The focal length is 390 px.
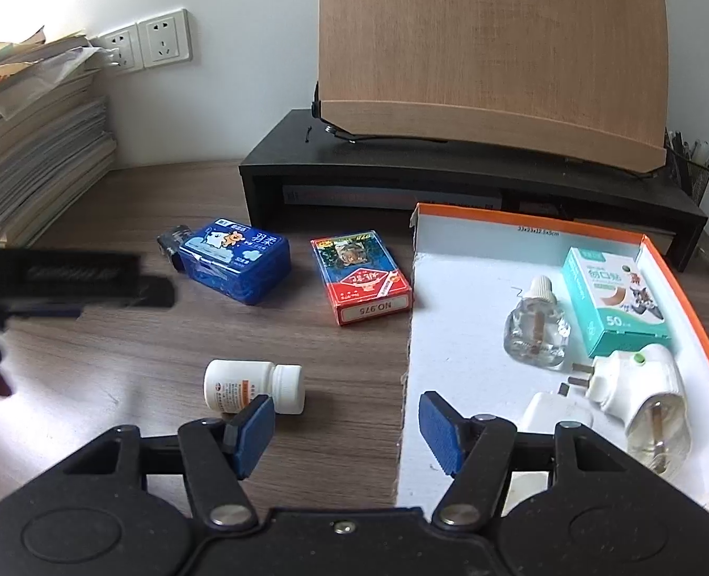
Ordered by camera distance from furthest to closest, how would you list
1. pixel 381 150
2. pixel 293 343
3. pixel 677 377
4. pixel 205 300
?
pixel 381 150 > pixel 205 300 > pixel 293 343 > pixel 677 377

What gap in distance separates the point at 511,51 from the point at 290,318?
0.329m

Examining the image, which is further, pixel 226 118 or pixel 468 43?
pixel 226 118

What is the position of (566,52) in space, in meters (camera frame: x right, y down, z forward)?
(0.215, -0.241, 0.301)

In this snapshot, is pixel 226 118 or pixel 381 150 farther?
pixel 226 118

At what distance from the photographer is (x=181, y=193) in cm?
47.3

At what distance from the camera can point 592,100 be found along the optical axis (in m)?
0.317

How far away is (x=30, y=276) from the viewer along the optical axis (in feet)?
0.330

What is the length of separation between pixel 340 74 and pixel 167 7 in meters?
0.324

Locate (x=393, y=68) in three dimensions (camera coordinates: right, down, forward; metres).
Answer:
(0.039, -0.214, 0.338)

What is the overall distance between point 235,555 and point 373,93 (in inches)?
15.16

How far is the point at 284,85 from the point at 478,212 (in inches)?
13.21

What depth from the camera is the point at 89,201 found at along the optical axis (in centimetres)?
48.5

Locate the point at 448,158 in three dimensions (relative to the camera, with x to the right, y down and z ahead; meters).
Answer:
(0.087, -0.120, 0.340)

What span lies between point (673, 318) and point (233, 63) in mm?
589

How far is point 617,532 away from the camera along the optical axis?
42 millimetres

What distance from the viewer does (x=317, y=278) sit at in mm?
329

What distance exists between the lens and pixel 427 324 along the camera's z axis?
283 millimetres

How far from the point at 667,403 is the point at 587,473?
0.569 feet

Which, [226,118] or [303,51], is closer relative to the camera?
[303,51]

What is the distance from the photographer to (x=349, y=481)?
0.196 meters

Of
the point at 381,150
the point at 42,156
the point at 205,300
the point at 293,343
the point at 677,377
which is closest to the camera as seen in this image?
the point at 677,377

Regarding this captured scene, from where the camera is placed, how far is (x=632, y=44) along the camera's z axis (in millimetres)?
277
